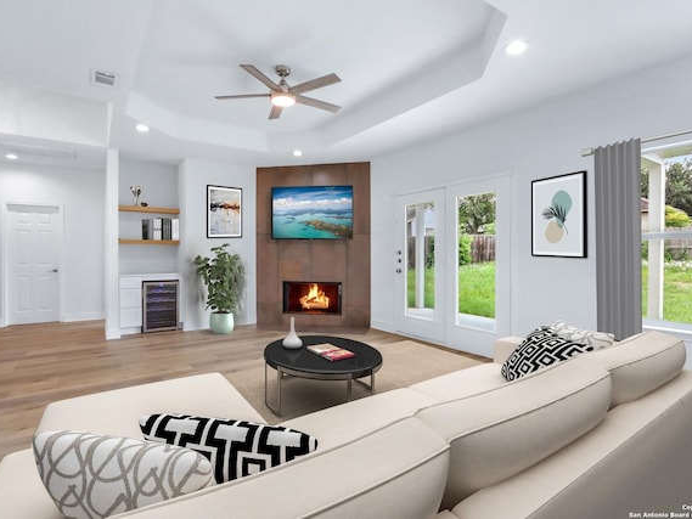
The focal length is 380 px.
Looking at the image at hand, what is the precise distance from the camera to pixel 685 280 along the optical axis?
113 inches

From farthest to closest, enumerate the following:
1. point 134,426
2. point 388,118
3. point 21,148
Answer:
point 21,148, point 388,118, point 134,426

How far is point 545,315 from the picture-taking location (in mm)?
3581

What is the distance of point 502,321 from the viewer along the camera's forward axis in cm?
397

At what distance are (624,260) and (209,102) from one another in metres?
4.24

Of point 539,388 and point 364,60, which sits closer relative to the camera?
point 539,388

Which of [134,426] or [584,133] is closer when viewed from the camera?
[134,426]

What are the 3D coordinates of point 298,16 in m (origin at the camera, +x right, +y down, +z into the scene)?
(-0.33, -1.70, 2.64)

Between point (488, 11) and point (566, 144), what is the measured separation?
4.69ft

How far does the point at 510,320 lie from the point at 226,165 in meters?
4.50

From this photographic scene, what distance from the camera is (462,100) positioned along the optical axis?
136 inches

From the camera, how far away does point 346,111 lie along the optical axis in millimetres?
4472

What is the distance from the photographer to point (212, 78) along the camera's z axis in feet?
11.8

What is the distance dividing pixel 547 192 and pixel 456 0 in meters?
1.88

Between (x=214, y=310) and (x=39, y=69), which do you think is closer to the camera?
(x=39, y=69)

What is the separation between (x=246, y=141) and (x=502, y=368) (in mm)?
4355

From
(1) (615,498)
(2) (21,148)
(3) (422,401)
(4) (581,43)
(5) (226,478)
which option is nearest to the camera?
(5) (226,478)

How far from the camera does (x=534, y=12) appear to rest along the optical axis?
2.23 m

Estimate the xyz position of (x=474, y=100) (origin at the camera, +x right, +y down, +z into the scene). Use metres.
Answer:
(1.18, -1.45, 3.46)

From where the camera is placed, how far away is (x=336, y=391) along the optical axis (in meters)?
3.02

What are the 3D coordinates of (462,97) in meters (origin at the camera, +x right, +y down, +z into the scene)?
(1.05, -1.45, 3.41)

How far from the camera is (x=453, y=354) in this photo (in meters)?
4.19

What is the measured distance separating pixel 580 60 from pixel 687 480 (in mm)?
2683
